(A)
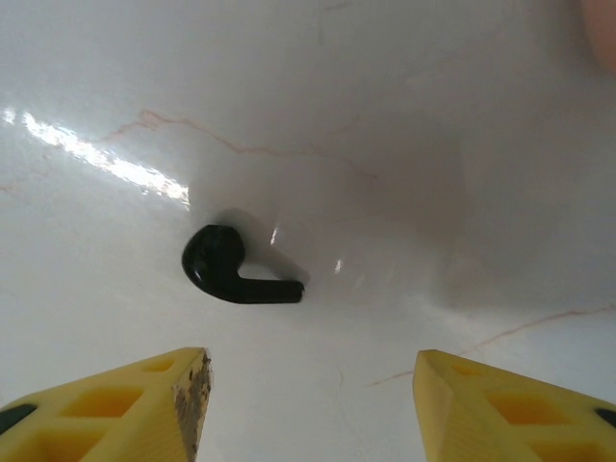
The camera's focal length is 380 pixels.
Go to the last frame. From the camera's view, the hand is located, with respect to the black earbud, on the right.
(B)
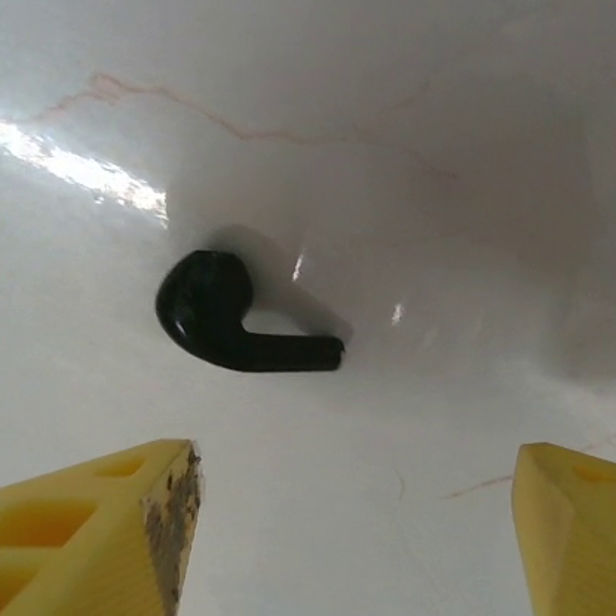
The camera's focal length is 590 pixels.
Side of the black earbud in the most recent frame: left.
